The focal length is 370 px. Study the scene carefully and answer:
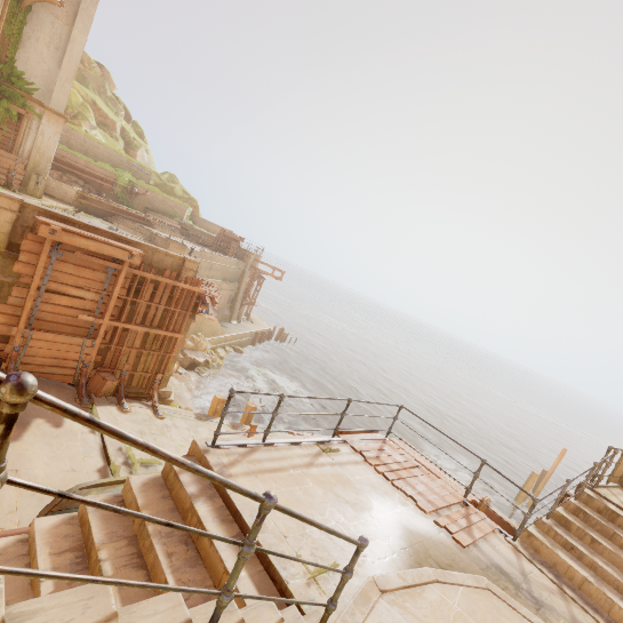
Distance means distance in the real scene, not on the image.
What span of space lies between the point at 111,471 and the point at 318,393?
25.6 metres

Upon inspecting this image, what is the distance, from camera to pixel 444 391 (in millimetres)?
64028

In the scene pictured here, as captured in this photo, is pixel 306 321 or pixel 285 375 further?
pixel 306 321

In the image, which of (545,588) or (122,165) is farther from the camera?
(122,165)

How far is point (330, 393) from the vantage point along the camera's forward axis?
35.5 meters

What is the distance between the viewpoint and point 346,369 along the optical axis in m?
48.5

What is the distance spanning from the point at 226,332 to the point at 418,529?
27.5 metres

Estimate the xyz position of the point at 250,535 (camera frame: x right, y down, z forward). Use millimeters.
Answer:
(-371, 1390, 2220)

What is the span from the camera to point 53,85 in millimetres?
18979

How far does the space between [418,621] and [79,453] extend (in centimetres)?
882

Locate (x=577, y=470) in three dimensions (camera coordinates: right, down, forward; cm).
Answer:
(3628, 2173, 4823)

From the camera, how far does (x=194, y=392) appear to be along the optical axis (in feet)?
71.2

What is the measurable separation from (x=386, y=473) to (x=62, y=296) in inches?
414

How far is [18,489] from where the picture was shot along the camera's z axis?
7.39m

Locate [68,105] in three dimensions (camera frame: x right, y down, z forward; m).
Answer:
(-18.31, -15.42, 28.55)

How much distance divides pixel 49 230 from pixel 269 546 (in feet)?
33.1

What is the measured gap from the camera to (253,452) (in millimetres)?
6117

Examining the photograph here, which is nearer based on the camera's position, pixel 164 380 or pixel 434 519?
pixel 434 519

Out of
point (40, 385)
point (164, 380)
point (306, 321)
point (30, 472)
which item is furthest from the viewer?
point (306, 321)

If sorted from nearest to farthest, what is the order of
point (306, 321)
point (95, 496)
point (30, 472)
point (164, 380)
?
point (95, 496) → point (30, 472) → point (164, 380) → point (306, 321)

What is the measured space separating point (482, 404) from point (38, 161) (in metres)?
72.8

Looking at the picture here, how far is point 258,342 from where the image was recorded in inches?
1523

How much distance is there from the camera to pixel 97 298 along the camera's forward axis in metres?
11.8
